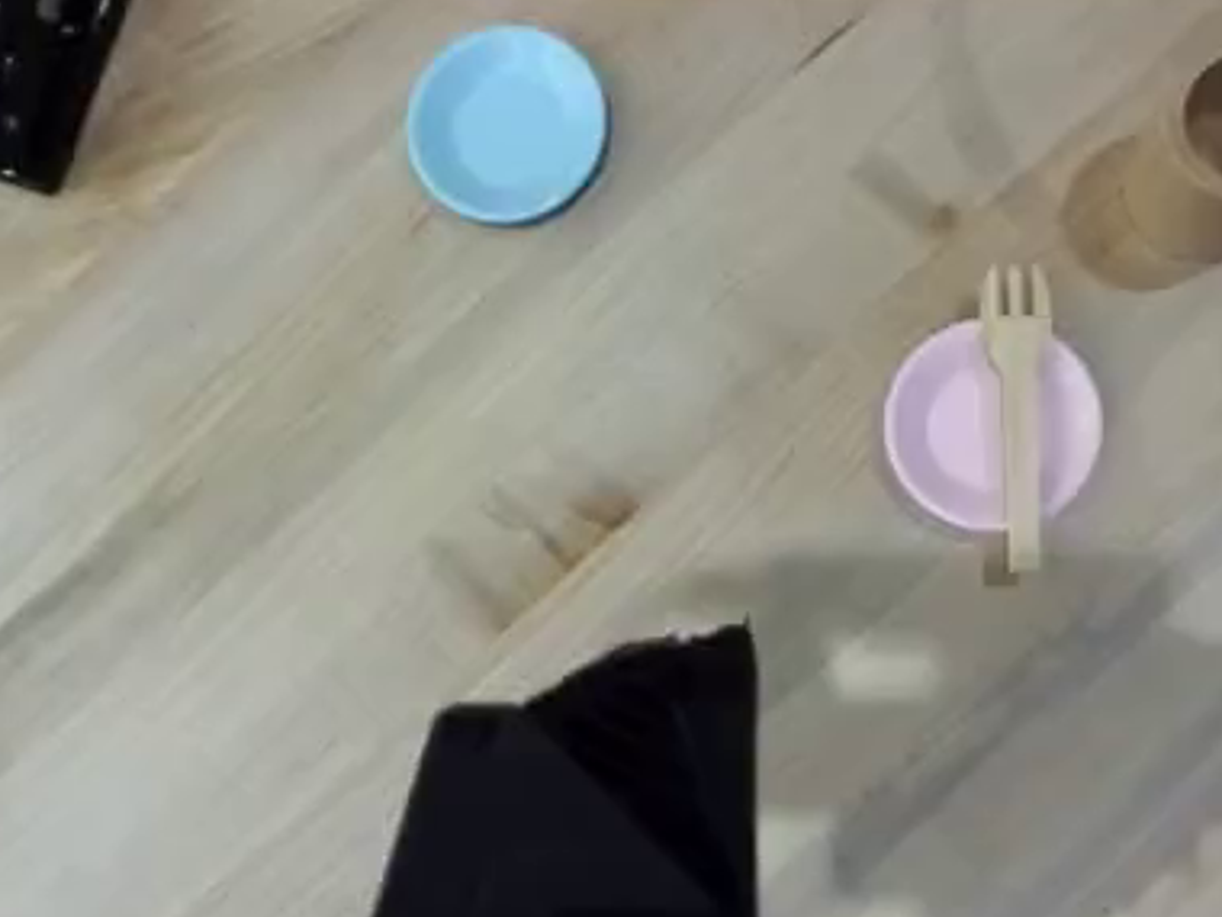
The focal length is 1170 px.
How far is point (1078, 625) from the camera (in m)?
0.434
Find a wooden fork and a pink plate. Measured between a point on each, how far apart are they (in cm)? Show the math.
Wooden fork: pixel (1014, 413), depth ≈ 43.0 cm
Pink plate: pixel (953, 432), depth ≈ 43.9 cm
Gap in the image plane ≈ 2.2 cm
Depth gap = 43.9 − 43.0 = 0.9 cm
Distance = √(gap in the image plane² + depth gap²) = √(2.2² + 0.9²) = 2.4 cm
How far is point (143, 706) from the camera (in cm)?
45.8
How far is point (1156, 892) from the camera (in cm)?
42.4
